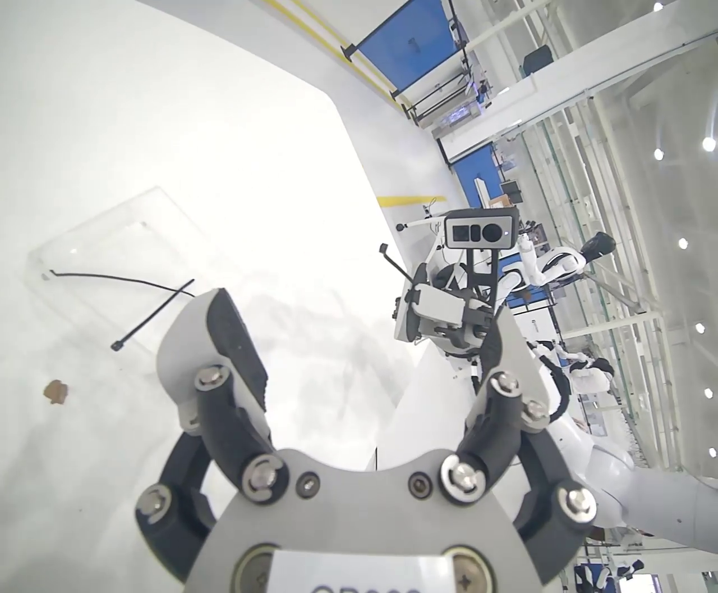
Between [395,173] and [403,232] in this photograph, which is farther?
[395,173]

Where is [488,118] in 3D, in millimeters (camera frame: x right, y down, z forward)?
(2066, -3026, 4410)

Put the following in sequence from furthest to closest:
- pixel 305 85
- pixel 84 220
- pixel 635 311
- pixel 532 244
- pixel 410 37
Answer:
1. pixel 635 311
2. pixel 410 37
3. pixel 532 244
4. pixel 305 85
5. pixel 84 220

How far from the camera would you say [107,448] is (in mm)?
153

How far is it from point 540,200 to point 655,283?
243.1 centimetres

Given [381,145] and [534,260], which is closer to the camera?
[534,260]

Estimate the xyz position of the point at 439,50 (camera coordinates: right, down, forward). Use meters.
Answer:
(0.959, -3.232, 3.349)

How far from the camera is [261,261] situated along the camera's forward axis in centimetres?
29.8

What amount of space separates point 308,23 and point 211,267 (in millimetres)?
3112

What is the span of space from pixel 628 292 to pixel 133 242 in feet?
22.111

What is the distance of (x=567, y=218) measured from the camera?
4.868 meters

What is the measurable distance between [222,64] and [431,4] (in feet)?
11.824

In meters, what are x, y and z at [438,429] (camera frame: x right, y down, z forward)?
(0.557, 1.023, 2.039)

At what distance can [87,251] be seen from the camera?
0.172 meters

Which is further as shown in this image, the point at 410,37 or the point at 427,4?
the point at 410,37

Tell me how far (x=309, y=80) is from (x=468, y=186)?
4532 mm

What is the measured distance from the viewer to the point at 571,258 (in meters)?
2.021

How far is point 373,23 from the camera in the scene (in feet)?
8.331

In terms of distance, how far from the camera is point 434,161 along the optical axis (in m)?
4.898

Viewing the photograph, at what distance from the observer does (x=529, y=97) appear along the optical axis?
3.917 metres

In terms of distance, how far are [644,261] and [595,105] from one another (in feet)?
8.981

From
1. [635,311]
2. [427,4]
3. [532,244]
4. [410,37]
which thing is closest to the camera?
[532,244]

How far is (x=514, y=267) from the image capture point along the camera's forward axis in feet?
8.092
